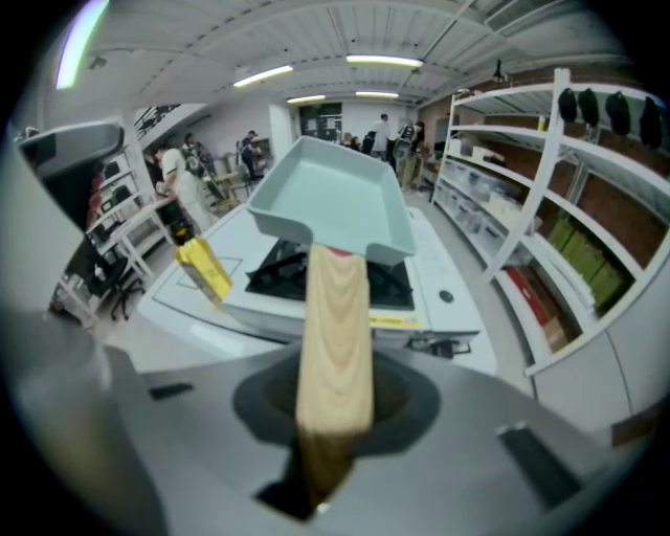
Check whether the distance from the camera to the spot at (x=447, y=149) exceeds 390cm.
(A) Yes
(B) No
-> (B) No
Looking at this photo, what's the depth of the spot at (x=197, y=254)?
(A) 9cm
(B) 4cm
(C) 2cm
(D) 18cm
-> (D) 18cm
how far away is the spot at (x=298, y=126) from the camera in this shot
(A) 552cm
(B) 351cm
-> (A) 552cm
Between the spot at (x=298, y=126) and the spot at (x=447, y=149), what's the distance?
(A) 1175cm
(B) 2111cm
(C) 654cm
-> (C) 654cm
Which is the more distant of the spot at (x=199, y=263) and the spot at (x=426, y=201)?
(A) the spot at (x=426, y=201)
(B) the spot at (x=199, y=263)
-> (A) the spot at (x=426, y=201)
distance the spot at (x=197, y=254) and the spot at (x=469, y=282)
(A) 183cm
(B) 23cm
(C) 91cm
(D) 46cm
-> (A) 183cm
From the camera's point of view, is the spot at (x=469, y=282) more than 60cm away?
(A) No
(B) Yes
-> (B) Yes
